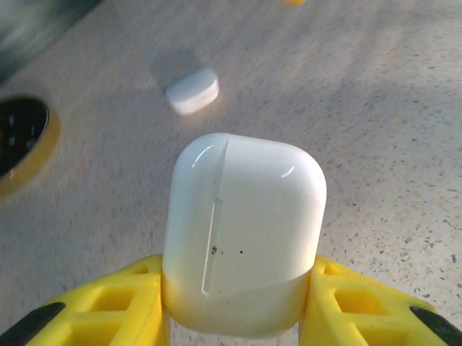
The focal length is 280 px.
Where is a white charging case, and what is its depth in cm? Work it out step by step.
Location: (246, 210)
Opposite edges: (167, 225), (315, 250)
Size in the image = √((315 - 167)² + (250 - 225)²) = 150 px
Physical size ≈ 4.1 cm
Distance = focal length × physical size / size in the image = 280 × 4.1 / 150 = 7.7 cm
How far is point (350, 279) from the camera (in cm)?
7.2
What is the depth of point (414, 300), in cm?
6.2
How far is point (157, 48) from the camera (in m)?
0.402
